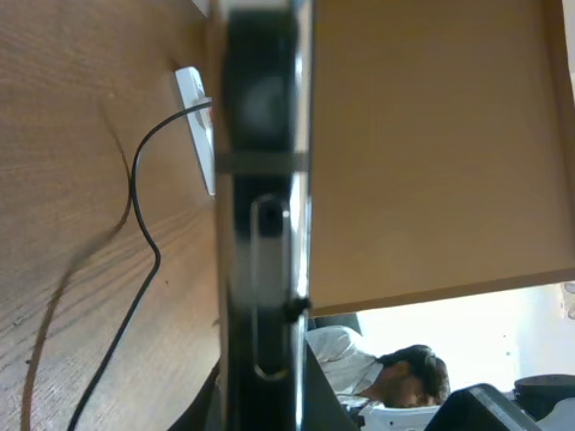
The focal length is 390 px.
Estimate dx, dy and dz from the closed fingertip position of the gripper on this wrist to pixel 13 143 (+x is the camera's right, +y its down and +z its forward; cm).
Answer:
(-17.0, -8.0, 14.5)

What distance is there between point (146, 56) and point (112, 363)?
0.388m

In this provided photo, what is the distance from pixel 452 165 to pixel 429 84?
19.8 cm

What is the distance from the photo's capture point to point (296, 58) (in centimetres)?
5.3

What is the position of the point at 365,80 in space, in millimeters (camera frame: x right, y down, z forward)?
(182, -314, 912)

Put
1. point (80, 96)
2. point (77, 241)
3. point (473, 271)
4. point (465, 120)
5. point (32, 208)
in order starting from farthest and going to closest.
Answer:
1. point (473, 271)
2. point (465, 120)
3. point (80, 96)
4. point (77, 241)
5. point (32, 208)

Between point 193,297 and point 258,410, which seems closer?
point 258,410

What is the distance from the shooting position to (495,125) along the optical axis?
35.97 inches

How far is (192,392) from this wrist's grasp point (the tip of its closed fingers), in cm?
36.4

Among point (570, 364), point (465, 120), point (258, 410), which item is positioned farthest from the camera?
point (570, 364)

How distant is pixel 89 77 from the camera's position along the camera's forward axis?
348 mm

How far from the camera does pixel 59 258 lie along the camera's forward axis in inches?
10.10

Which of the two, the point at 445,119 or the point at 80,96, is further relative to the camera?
the point at 445,119

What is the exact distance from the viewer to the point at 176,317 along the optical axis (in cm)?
41.4

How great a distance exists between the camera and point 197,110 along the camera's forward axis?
612 mm

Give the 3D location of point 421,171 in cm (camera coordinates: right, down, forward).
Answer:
(32.0, -10.5, 94.2)

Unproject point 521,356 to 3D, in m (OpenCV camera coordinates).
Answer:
(1.679, 1.010, 2.808)

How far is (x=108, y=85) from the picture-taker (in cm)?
38.0

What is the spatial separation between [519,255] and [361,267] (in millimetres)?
384

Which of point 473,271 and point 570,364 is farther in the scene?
point 570,364

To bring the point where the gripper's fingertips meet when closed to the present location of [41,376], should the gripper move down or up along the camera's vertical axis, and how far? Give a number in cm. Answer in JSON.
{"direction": "down", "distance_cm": 5.9}

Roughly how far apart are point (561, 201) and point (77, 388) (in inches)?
41.44

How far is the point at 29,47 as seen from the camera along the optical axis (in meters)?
0.275

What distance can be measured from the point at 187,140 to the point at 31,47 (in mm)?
310

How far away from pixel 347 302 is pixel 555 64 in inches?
28.96

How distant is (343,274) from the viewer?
1.014 meters

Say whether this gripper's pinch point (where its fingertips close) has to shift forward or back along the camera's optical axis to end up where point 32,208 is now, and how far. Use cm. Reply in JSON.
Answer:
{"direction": "forward", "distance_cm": 14.8}
